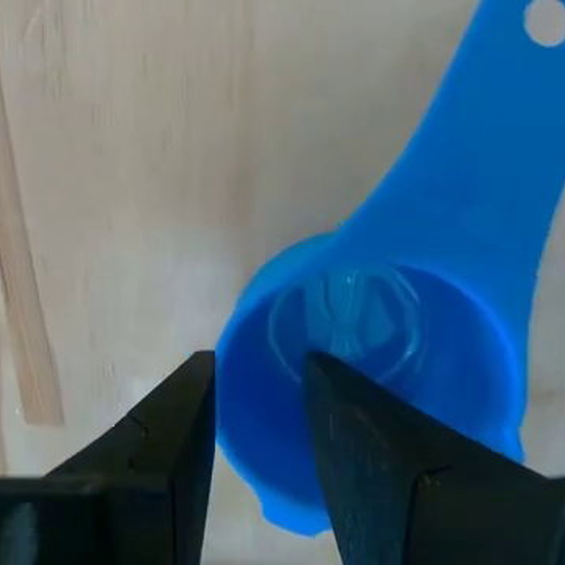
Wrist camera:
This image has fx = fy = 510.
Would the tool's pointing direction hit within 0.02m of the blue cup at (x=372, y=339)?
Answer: no
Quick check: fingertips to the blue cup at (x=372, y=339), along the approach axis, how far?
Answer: about 2.7cm
